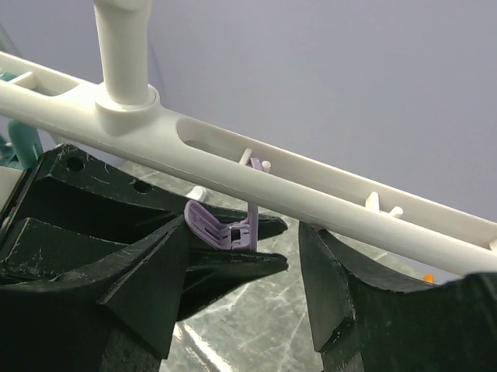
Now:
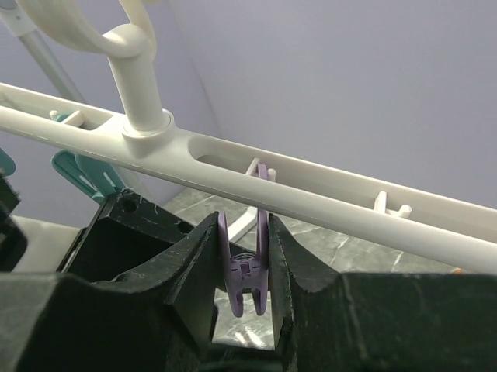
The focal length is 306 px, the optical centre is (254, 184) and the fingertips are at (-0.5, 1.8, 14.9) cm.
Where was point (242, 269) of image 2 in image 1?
[231, 238]
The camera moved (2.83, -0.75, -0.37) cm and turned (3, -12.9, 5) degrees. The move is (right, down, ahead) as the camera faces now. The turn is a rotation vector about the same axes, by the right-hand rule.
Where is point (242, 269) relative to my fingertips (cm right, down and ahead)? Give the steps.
Match in image 1: (231, 238)
Lens distortion: small
Corrected for the turn = (231, 238) rotated by (-3, 12.9, -5) degrees = (306, 254)
Parallax in x = 306 - 242 = 64 px
Pixels from centre = 306 - 254 = 52 px
Depth = (focal length * move right - pixels from centre * move ahead) / parallax = (306 * 2.83 - 52 * (-0.37)) / 64 = (865.98 - (-19.24)) / 64 = 885.22 / 64 = 13.8 cm
Right of the camera = (x - centre x) * depth / focal length = (242 - 254) * 13.8 / 306 = -0.5 cm
Down from the camera = (y - centre y) * depth / focal length = (269 - 184) * 13.8 / 306 = 3.8 cm
From the fingertips = (right, down, depth) - fingertips = (-0.5, 3.8, 13.8) - (-0.5, 1.8, 14.9) = (0.0, 2.0, -1.1) cm
Between the fingers? yes
